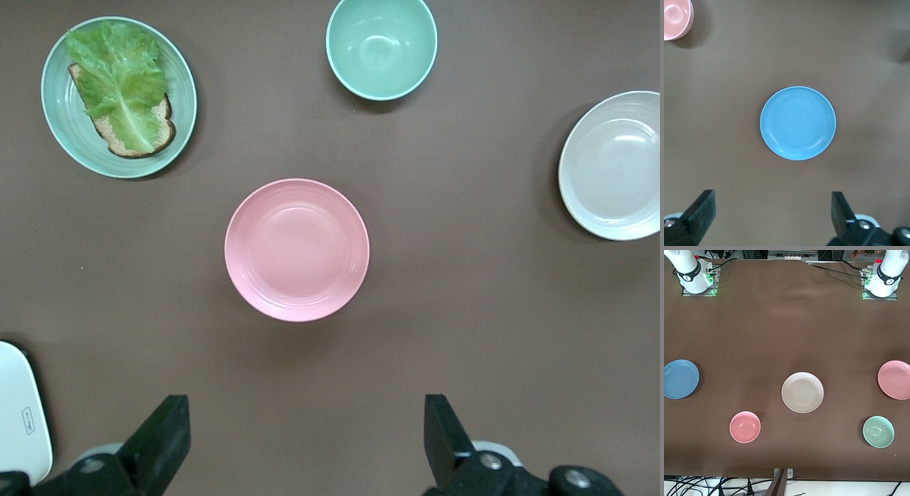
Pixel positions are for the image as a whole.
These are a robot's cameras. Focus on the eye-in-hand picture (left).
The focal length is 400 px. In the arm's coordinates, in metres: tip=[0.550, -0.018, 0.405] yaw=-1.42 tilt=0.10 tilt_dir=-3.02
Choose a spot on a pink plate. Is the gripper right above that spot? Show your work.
Pink plate: at (297, 249)
Spot straight below the gripper: (326, 243)
Offset right in the picture: about -0.042 m
Offset up in the picture: about -0.009 m
Picture right, in the arm's axes = (cos(yaw), sin(yaw)) = (cos(-1.42), sin(-1.42)) = (0.150, -0.989)
Picture up, in the arm's axes = (-sin(yaw), cos(yaw)) = (0.989, 0.150)
Move = offset right * picture right + offset up * picture up = -0.042 * (0.150, -0.989) + (-0.009) * (0.989, 0.150) = (-0.015, 0.040) m
Goal = tip + move = (0.550, -0.018) + (-0.015, 0.040) = (0.535, 0.022) m
Length of the move = sqrt((-0.015)^2 + 0.040^2) = 0.043 m
Lined up (within 0.02 m)? 0.043 >= 0.02, so no
